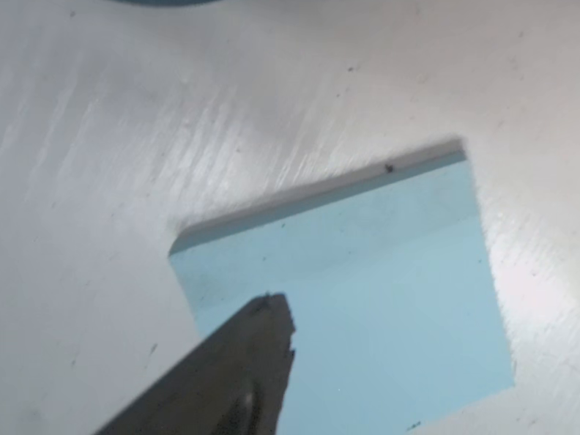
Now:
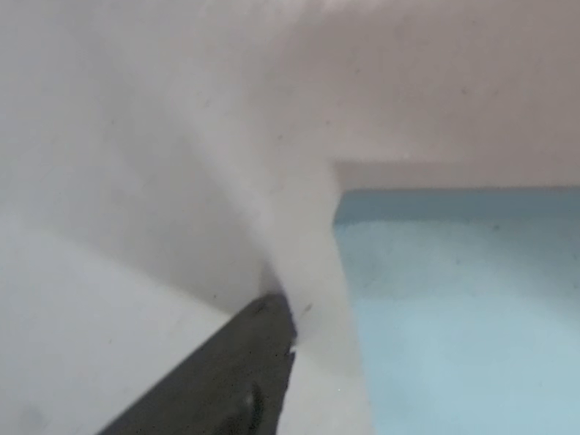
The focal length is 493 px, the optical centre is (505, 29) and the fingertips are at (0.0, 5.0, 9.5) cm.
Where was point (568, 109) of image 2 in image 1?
[311, 142]
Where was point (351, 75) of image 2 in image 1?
[162, 157]
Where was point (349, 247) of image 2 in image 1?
[182, 269]
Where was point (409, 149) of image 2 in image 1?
[217, 195]
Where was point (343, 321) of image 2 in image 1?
[192, 325]
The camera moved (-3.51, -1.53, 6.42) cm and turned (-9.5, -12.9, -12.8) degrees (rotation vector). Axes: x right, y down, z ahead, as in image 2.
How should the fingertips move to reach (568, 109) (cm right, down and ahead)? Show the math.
Match in image 1: (311, 142)
Lens distortion: small
Corrected for the turn = (311, 142) rotated by (9.5, 12.9, 12.8) degrees = (423, 24)
Parallax in x = 423 - 568 = -145 px
Pixels from centre = 423 - 505 = -82 px
Depth = (focal length · move right - pixels from centre · move ahead) / parallax = (493 · (-3.51) - (-82) · 6.42) / (-145) = (-1730.43 - (-526.44)) / (-145) = -1203.99 / (-145) = 8.3 cm
Right of the camera = (x - centre x) · depth / focal length = (568 - 505) · 8.3 / 493 = 1.1 cm
Down from the camera = (y - centre y) · depth / focal length = (109 - 29) · 8.3 / 493 = 1.3 cm
Offset = (right, down, depth) - fingertips = (1.1, 1.3, 8.3) - (0.0, 5.0, 9.5) = (1.1, -3.7, -1.2) cm
Between the fingers? no
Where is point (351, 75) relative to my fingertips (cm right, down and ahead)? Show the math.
Match in image 1: (162, 157)
Lens distortion: small, but non-square pixels can throw off triangulation
Depth by eye ≈ 8.1 cm
Right of the camera = (x - centre x) · depth / focal length = (351 - 505) · 8.1 / 493 = -2.5 cm
Down from the camera = (y - centre y) · depth / focal length = (75 - 29) · 8.1 / 493 = 0.8 cm
Offset = (right, down, depth) - fingertips = (-2.5, 0.8, 8.1) - (0.0, 5.0, 9.5) = (-2.5, -4.2, -1.4) cm
Between the fingers? no
